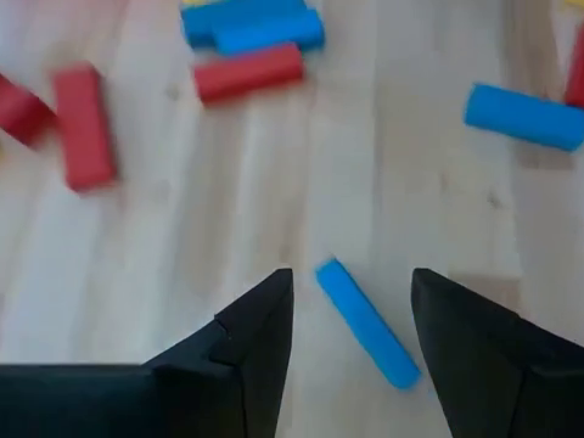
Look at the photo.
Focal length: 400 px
1. Is the distance from the camera to the spot at pixel (331, 229) smaller than the distance from the camera to the spot at pixel (337, 402)?
No.
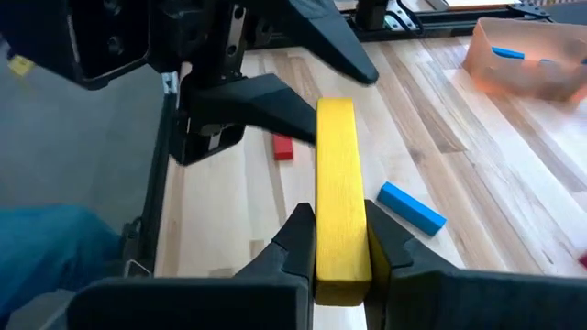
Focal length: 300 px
2. Is the distance from the camera to the spot at pixel (10, 120) smaller than the distance from the camera to the spot at pixel (242, 246)?
No.
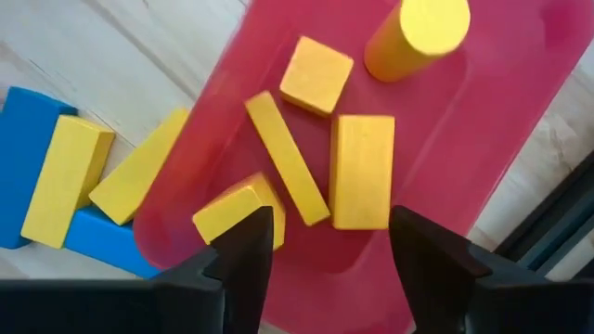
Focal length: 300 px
3. Is the distance from the camera to the spot at pixel (373, 316) smaller than the distance from the camera to the spot at pixel (202, 222)?
No.
